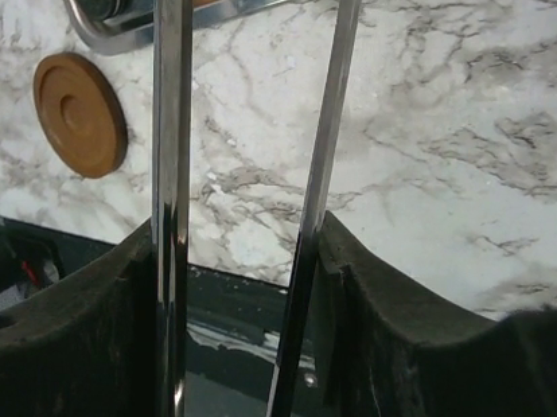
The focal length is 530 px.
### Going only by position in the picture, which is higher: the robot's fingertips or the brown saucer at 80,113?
the brown saucer at 80,113

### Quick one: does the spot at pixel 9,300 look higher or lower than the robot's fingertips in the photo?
lower

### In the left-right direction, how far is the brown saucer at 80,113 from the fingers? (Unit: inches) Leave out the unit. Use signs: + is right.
-6

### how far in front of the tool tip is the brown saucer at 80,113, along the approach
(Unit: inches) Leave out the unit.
9

